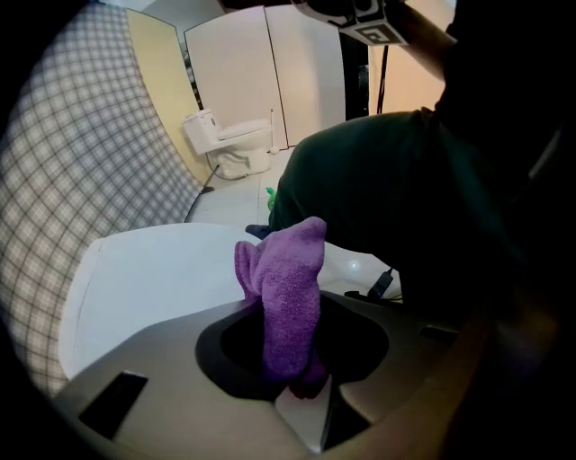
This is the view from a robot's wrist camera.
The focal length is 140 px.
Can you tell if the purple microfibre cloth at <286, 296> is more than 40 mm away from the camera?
Yes.
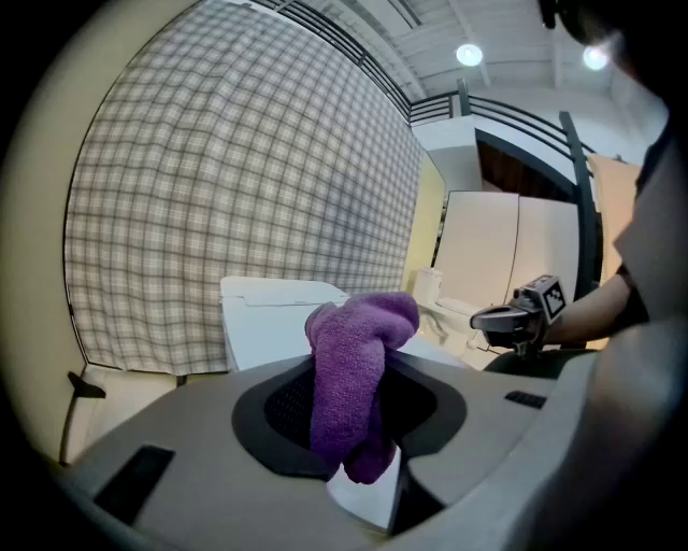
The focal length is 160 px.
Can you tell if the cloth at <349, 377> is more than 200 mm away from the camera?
No.
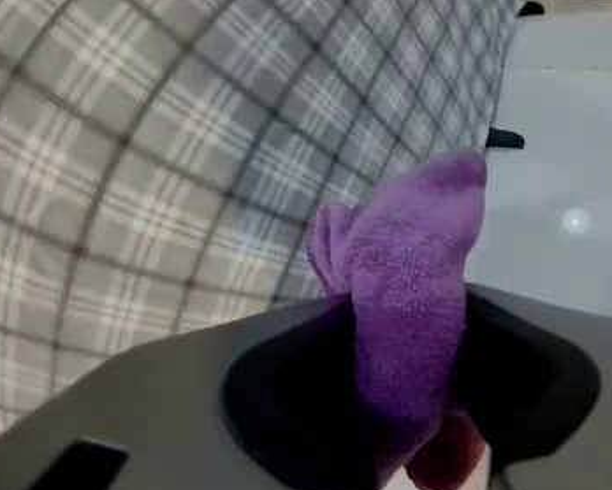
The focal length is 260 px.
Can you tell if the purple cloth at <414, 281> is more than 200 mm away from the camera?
No.
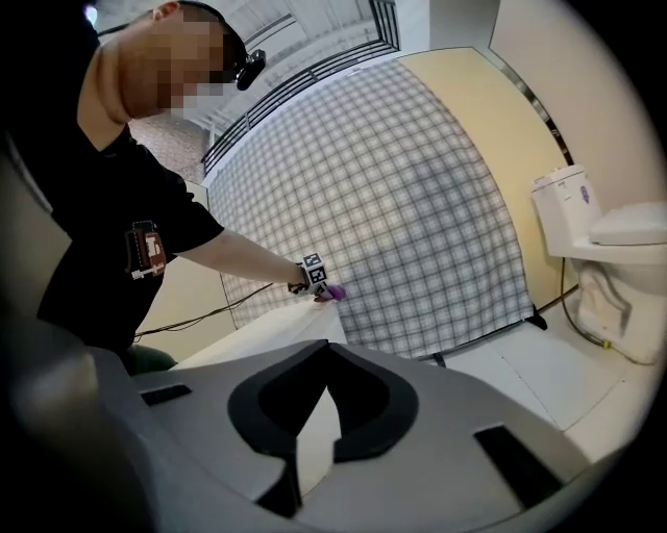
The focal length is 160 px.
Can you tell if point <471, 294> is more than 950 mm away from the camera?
No.
